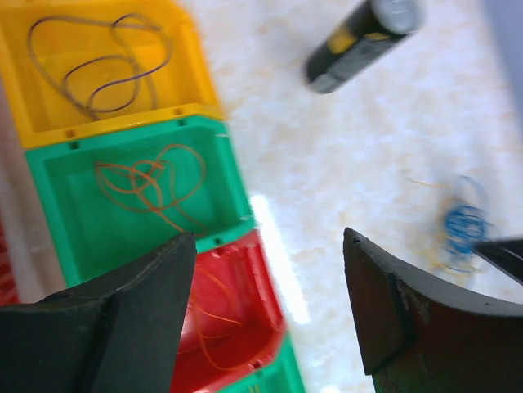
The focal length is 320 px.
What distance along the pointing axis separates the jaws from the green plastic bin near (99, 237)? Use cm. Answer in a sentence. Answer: For the fingertips to be even with the green plastic bin near (99, 237), the arm must advance 9.4 centimetres.
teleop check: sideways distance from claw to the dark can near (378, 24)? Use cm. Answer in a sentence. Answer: The side-to-side move that centers the gripper on the dark can is 10.3 centimetres to the right.
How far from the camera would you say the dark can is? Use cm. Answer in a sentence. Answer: The estimated depth of the dark can from the camera is 29.7 centimetres.
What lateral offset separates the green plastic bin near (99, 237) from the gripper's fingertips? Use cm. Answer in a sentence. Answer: Centering the tool tip on the green plastic bin near (99, 237) calls for a sideways translation of 17.1 centimetres to the left.
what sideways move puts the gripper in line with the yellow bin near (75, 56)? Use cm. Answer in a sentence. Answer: The TCP must translate sideways to align with the yellow bin near (75, 56), by 19.3 centimetres to the left.
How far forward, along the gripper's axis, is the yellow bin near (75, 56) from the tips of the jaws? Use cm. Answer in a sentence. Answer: Along where the gripper points, the separation between its tips and the yellow bin near (75, 56) is 22.7 centimetres.
